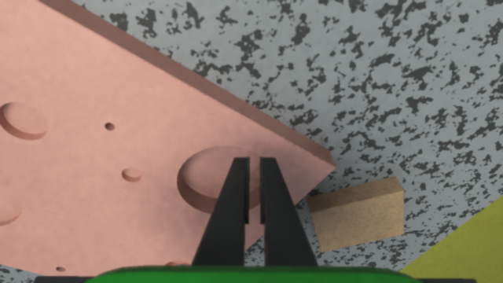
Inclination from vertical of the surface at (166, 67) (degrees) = 1
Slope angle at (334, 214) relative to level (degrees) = 0
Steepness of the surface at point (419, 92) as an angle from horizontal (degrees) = 0
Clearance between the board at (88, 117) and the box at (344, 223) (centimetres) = 1.4
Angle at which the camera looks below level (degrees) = 53
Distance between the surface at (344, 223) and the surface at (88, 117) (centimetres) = 16.3
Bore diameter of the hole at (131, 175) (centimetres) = 1.0
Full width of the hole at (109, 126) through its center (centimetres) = 0.5
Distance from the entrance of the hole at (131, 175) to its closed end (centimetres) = 0.4
